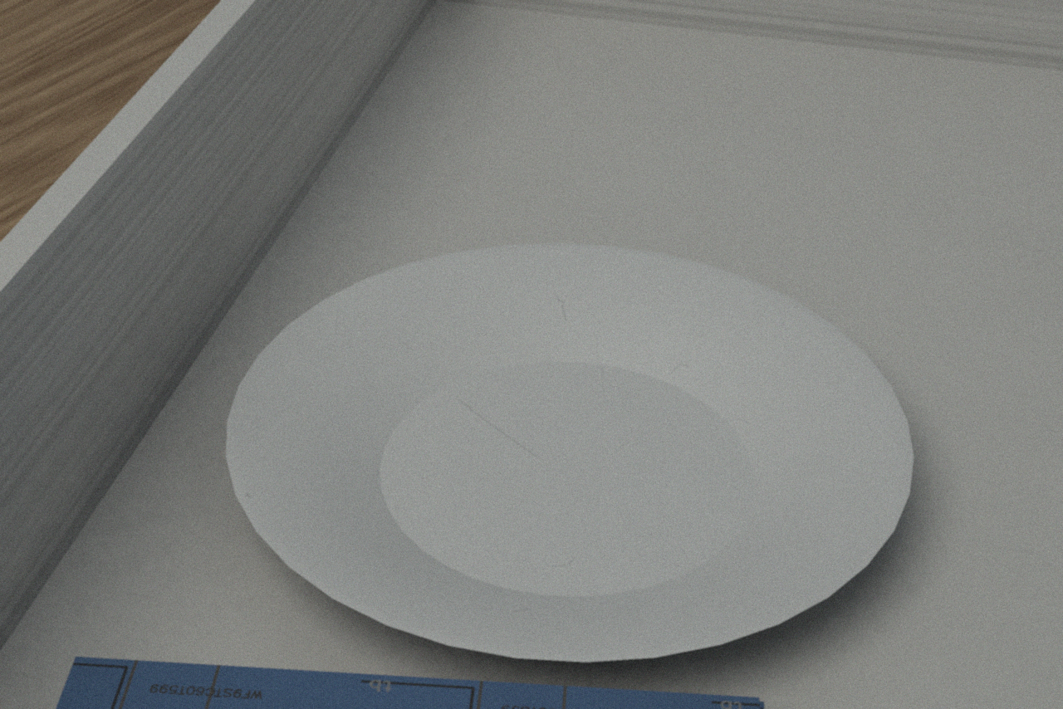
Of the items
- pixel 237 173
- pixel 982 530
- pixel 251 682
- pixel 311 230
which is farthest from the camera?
pixel 311 230

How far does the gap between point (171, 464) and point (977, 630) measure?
0.18m

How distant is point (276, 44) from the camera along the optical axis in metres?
0.48

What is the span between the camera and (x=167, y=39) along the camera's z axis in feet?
2.00

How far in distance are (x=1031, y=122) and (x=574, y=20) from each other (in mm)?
158

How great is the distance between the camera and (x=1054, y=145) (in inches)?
21.76

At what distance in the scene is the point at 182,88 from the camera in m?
0.42

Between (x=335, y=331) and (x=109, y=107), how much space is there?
0.17 m

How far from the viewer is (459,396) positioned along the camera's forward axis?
43.4 cm

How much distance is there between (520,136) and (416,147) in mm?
32

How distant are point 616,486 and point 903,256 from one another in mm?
136

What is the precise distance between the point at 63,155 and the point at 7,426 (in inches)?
8.06

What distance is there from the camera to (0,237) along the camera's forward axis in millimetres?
503

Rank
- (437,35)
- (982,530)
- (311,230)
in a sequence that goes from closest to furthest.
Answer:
(982,530) < (311,230) < (437,35)

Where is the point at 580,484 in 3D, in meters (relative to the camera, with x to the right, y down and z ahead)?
(0.011, 0.029, 0.407)

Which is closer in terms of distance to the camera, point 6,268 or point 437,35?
point 6,268

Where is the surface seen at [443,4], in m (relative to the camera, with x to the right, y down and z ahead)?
(-0.031, -0.122, 0.630)

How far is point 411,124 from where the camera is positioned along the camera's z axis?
1.824 ft

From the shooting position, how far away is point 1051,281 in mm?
489

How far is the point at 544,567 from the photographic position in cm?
38.4

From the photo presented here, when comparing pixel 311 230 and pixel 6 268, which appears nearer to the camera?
pixel 6 268

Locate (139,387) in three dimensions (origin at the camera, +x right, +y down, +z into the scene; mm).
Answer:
(-91, 8, 418)
